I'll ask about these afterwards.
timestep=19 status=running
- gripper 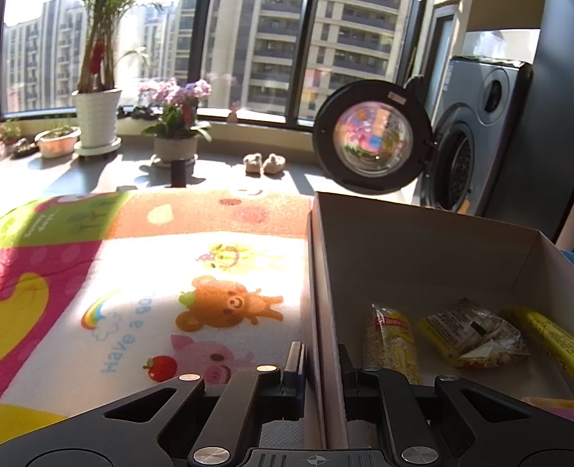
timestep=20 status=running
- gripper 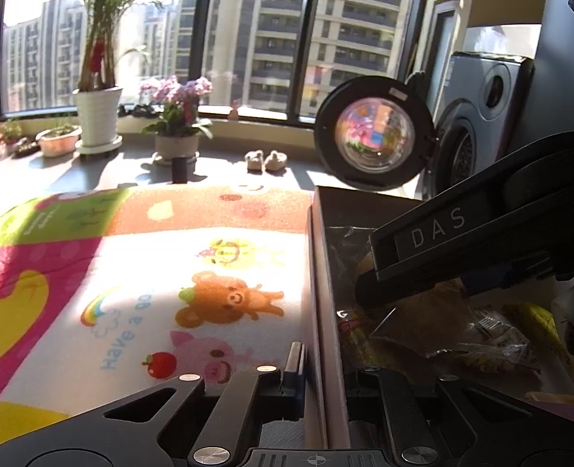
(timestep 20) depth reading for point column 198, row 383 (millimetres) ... 86
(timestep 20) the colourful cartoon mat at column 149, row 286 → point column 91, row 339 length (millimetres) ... 60
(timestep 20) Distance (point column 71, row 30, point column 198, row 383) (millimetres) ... 3019
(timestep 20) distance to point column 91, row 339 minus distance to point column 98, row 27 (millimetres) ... -1470
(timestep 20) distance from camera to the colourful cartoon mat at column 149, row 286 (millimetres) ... 236
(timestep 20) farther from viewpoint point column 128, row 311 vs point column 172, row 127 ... point column 172, row 127
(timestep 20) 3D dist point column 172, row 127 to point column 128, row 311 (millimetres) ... 1848
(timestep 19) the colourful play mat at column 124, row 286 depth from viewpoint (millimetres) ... 247
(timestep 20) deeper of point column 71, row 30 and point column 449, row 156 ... point column 71, row 30
